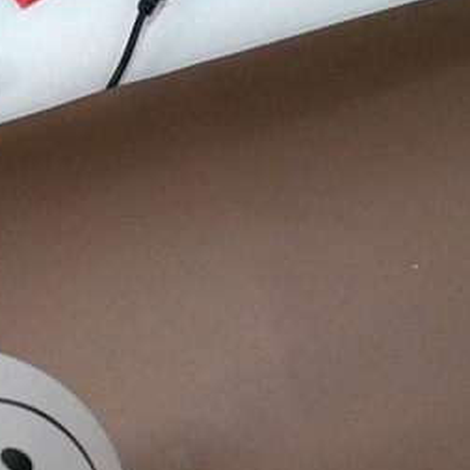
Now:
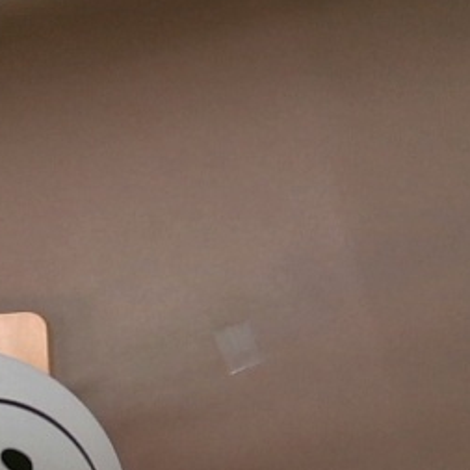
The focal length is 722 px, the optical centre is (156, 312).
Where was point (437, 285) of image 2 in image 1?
[374, 402]
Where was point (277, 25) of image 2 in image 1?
[211, 156]
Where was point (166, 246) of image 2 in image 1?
[108, 372]
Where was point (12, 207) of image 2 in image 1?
out of view
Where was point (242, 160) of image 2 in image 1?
[180, 287]
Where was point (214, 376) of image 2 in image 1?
out of view
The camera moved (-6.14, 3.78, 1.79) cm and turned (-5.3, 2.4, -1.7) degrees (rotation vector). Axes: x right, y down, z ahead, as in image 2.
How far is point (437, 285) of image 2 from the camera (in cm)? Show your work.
Match in image 1: (374, 402)
Lens distortion: small
Corrected for the turn = (374, 402) rotated by (5.3, -2.4, 1.7) degrees = (338, 340)
Shift in x = 338 − 437 = -99 px
Pixels from centre = 338 − 156 = 182 px
Depth = (focal length × move right − pixels from centre × move ahead) / shift = (722 × (-6.14) − 182 × 1.79) / (-99) = (-4433.08 − 325.78) / (-99) = -4758.86 / (-99) = 48.1 cm
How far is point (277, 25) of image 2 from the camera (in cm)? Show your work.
Match in image 1: (211, 156)
Lens distortion: small
Corrected for the turn = (211, 156) rotated by (5.3, -2.4, 1.7) degrees = (187, 86)
Shift in x = 187 − 277 = -90 px
Pixels from centre = 187 − 156 = 31 px
Depth = (focal length × move right − pixels from centre × move ahead) / shift = (722 × (-6.14) − 31 × 1.79) / (-90) = (-4433.08 − 55.49) / (-90) = -4488.57 / (-90) = 49.9 cm
